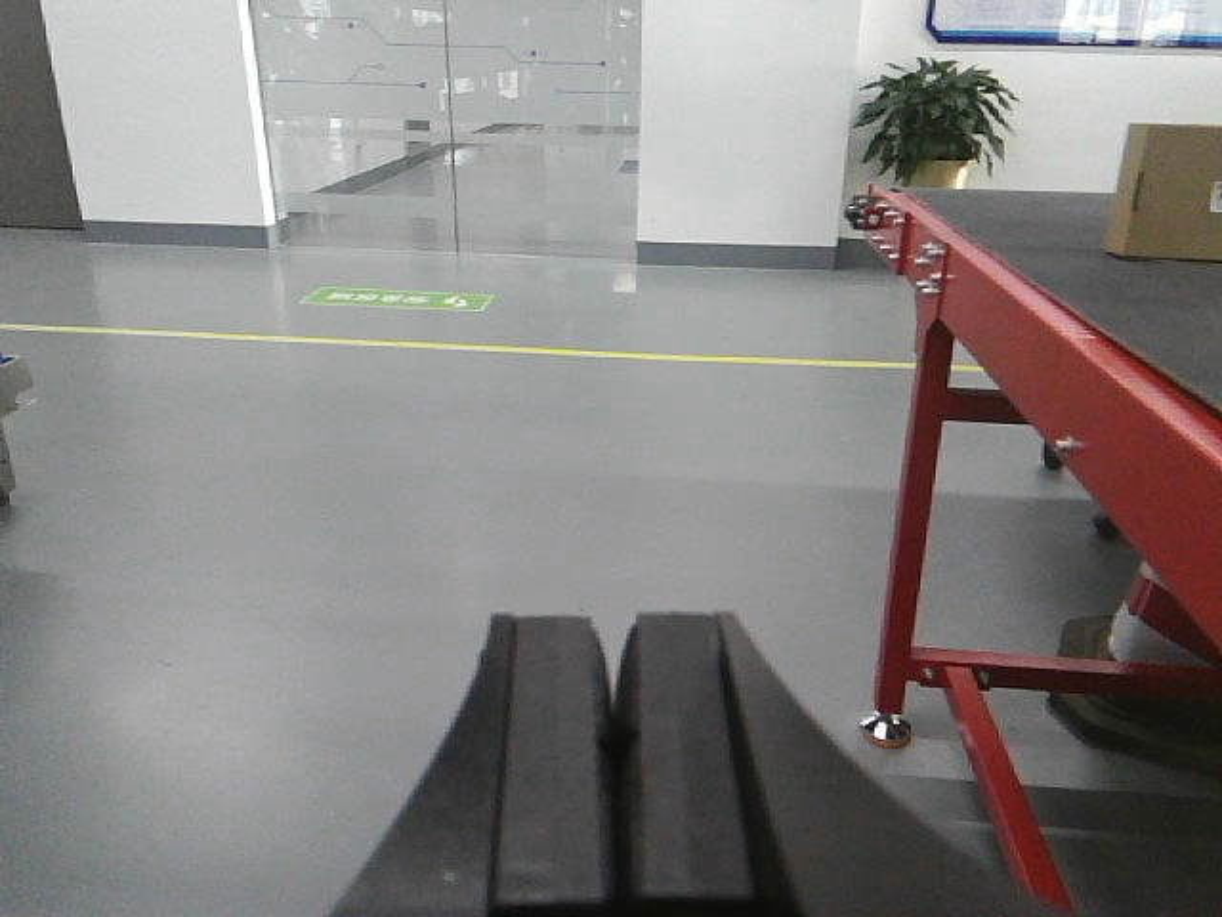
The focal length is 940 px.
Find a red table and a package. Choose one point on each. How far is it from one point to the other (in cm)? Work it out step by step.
Red table: pixel (1070, 365), depth ≈ 80.5 cm
Package: pixel (1169, 191), depth ≈ 113.5 cm
Offset across the image ≈ 35.7 cm
Depth offset = 113.5 - 80.5 = 33.0 cm
Total distance = √(offset across the image² + depth offset²) = √(35.7² + 33.0²) = 48.6 cm
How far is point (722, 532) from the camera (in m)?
2.033
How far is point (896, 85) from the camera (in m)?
4.024
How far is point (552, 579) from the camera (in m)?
1.845
